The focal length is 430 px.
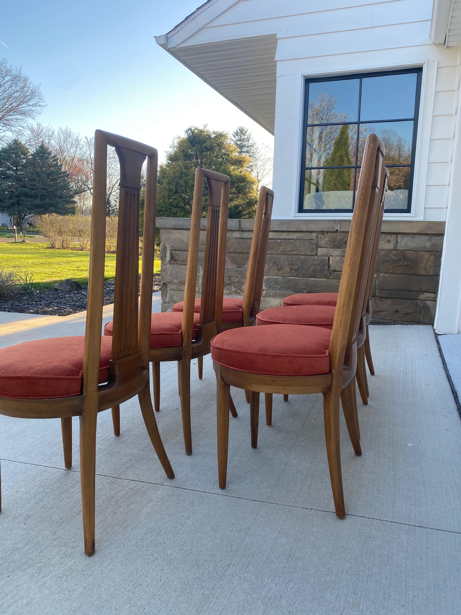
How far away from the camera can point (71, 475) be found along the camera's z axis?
1530 mm

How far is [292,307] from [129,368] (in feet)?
3.67

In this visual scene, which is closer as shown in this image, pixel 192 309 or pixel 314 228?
pixel 192 309

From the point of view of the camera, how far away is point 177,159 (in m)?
11.9

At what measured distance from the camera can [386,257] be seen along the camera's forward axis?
3799 mm

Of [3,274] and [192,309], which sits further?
[3,274]

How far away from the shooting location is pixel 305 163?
436 cm

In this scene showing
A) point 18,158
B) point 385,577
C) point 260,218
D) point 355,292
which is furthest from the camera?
point 18,158

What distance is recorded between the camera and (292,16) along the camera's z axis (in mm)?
4156

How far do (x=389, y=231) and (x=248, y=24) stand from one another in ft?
8.32

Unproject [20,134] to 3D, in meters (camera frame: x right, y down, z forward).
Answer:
(-2.75, -2.25, 5.61)

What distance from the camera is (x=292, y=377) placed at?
1.29m

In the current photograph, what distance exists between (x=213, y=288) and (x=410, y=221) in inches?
102

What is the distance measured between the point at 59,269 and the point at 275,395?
19.5 feet

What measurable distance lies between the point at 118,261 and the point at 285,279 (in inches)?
122

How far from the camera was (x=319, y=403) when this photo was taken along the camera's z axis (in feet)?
7.36

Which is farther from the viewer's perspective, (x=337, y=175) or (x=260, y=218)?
(x=337, y=175)

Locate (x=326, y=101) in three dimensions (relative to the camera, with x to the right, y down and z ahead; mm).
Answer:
(946, -2036, 4242)

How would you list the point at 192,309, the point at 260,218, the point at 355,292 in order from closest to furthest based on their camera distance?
the point at 355,292 → the point at 192,309 → the point at 260,218

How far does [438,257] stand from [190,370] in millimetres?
2754

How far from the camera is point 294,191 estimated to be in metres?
4.33

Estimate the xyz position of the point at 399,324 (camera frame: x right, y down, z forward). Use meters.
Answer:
(1.53, 0.15, 3.87)

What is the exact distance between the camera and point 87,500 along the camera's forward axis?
1.14 metres
